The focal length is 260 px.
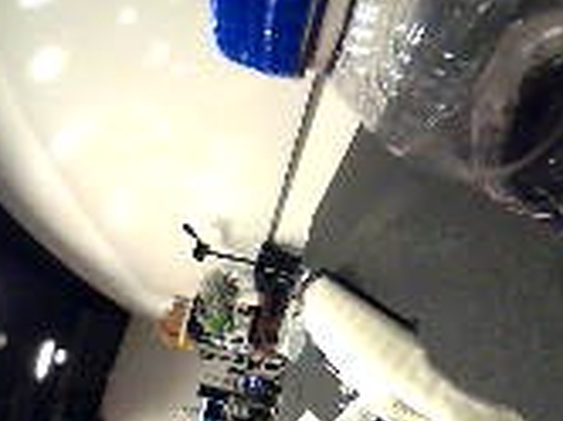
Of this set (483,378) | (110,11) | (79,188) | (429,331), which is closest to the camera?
(483,378)

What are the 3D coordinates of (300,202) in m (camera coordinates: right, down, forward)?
(0.076, -0.034, 1.043)

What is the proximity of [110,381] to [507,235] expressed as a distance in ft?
25.216

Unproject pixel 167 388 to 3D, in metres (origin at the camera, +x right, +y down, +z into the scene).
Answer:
(-2.679, 4.285, 5.083)

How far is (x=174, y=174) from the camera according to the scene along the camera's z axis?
106.5cm

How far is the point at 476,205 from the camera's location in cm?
20.1

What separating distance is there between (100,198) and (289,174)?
1.220 m

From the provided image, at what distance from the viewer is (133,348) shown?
18.307ft

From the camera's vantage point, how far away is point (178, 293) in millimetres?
2758

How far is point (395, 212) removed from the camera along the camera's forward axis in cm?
36.6

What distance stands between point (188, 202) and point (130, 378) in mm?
6529

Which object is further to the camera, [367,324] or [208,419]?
[208,419]

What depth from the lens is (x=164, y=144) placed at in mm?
923

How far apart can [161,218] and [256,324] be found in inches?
33.87

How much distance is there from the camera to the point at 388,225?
37.7 centimetres

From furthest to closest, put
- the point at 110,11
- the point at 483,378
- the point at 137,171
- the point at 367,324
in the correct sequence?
the point at 137,171 → the point at 110,11 → the point at 367,324 → the point at 483,378

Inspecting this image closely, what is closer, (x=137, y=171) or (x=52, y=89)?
(x=52, y=89)

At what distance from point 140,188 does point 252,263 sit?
688 millimetres

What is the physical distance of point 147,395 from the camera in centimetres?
485.5

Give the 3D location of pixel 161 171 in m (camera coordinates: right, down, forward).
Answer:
(-0.530, -0.172, 1.067)

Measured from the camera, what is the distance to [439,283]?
0.227 m

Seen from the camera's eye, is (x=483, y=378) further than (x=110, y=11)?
No

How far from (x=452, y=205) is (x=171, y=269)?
88.05 inches
